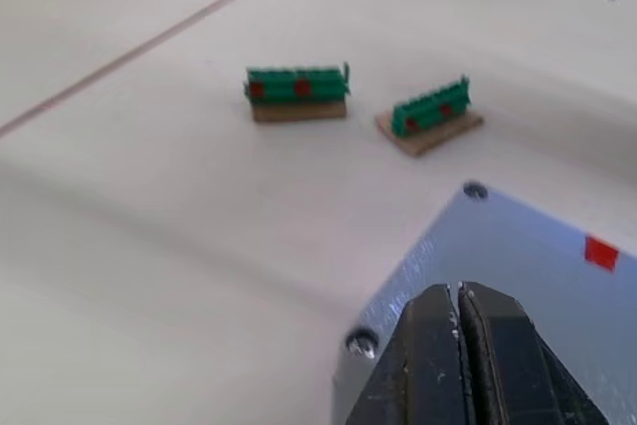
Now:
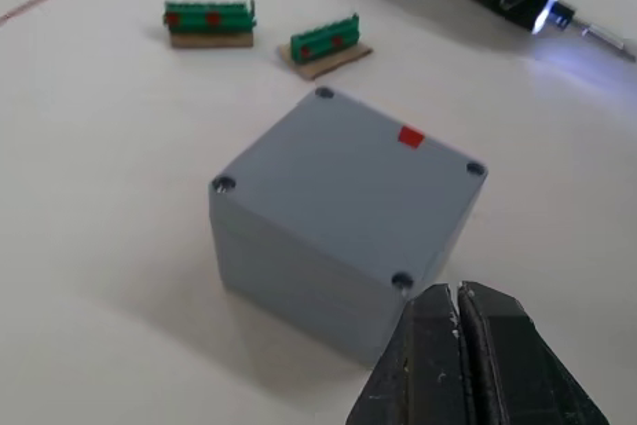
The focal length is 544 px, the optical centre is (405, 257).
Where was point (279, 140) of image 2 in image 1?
[430, 265]
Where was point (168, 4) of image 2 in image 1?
[250, 72]
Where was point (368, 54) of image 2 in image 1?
[478, 124]
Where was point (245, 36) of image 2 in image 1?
[337, 105]
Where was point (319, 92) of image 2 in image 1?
[468, 190]
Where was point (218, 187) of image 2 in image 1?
[351, 344]
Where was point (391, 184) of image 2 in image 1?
[592, 329]
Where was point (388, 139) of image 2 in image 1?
[572, 257]
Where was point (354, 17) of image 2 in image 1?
[463, 81]
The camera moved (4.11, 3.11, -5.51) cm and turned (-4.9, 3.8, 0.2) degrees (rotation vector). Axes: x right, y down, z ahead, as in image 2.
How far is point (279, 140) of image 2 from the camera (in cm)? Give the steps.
Same point in image 1: (430, 265)
Lens distortion: small
With the camera's turn undone = (430, 265) rotated by (4.9, -3.8, -0.2) degrees = (394, 218)
Disparity in x = 394 - 279 = 115 px
Pixels from centre = 394 - 405 = -11 px
Depth = (focal length * move right - pixels from centre * move ahead) / disparity = (544 * 4.11 - (-11) * (-5.51)) / 115 = (2235.84 - 60.61) / 115 = 2175.23 / 115 = 18.9 cm
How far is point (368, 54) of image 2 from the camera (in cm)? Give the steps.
Same point in image 1: (478, 124)
Lens distortion: small
With the camera's turn undone = (478, 124) rotated by (4.9, -3.8, -0.2) degrees = (442, 74)
Disparity in x = 442 - 368 = 74 px
Pixels from centre = 442 - 405 = 37 px
Depth = (focal length * move right - pixels from centre * move ahead) / disparity = (544 * 4.11 - 37 * (-5.51)) / 74 = (2235.84 - (-203.87)) / 74 = 2439.71 / 74 = 33.0 cm
